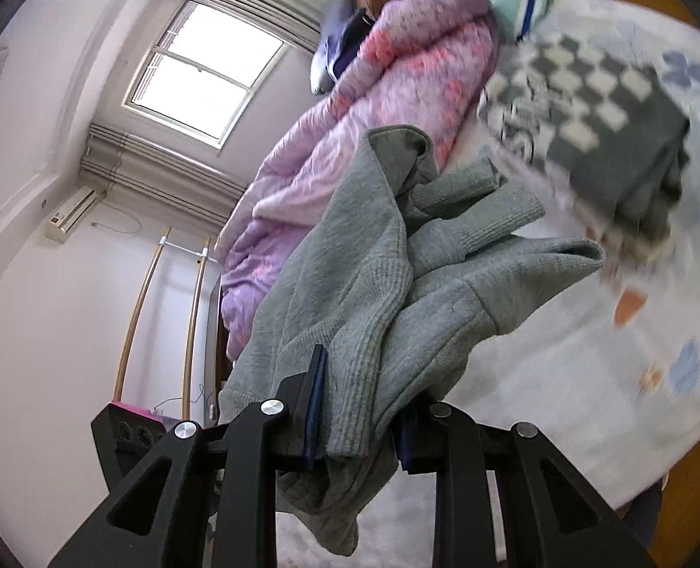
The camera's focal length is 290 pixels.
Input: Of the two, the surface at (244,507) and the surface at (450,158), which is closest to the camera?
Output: surface at (244,507)
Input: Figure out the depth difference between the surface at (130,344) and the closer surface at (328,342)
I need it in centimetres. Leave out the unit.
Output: 143.9
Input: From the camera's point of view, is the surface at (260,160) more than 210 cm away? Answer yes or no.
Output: yes
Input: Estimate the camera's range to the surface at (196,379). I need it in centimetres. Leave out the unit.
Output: 191.9
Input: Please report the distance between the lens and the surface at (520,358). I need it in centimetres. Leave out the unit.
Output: 38.5
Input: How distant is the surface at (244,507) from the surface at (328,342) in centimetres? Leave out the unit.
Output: 7.3
